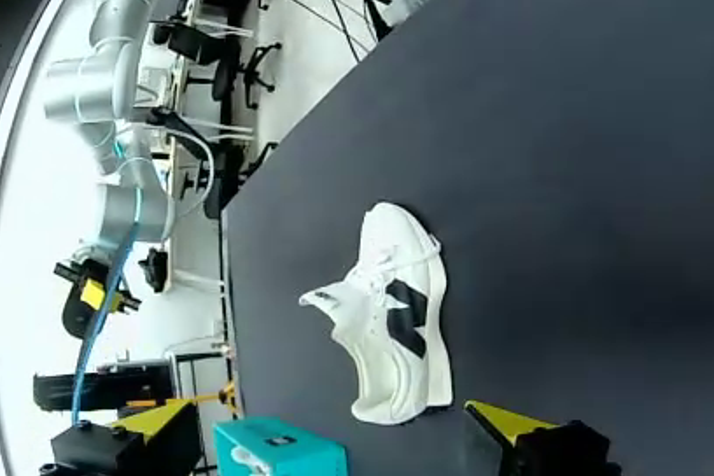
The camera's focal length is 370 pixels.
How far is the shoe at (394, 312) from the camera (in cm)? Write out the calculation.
Real size: about 15.1 cm
Edge pixels: (336, 340), (445, 289)
Size in the image = sqrt((445 - 336)^2 + (340 - 289)^2) = 120 px
Distance = focal length * real size / size in the image = 370 * 15.1 / 120 = 46.6 cm
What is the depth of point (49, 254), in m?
2.652
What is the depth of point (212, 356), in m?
3.233
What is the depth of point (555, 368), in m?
0.321
